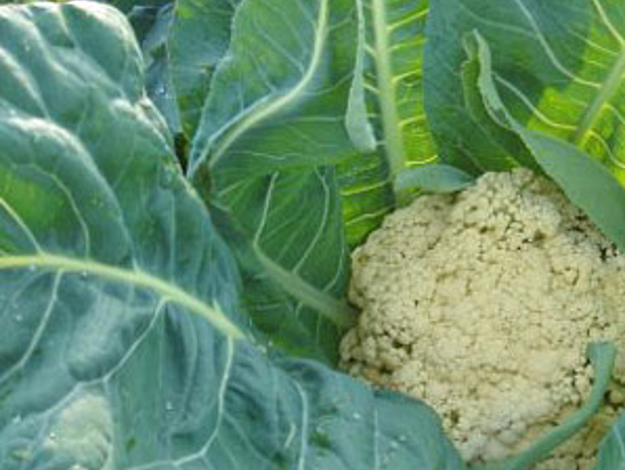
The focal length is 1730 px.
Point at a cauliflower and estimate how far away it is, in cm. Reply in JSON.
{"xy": [506, 319], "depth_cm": 86.2}
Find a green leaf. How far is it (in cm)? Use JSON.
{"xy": [294, 133], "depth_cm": 77.4}
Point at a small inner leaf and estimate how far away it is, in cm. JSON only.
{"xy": [550, 439], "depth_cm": 79.6}
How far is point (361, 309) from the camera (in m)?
0.90
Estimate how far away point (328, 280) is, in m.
0.88
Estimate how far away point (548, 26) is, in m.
0.85
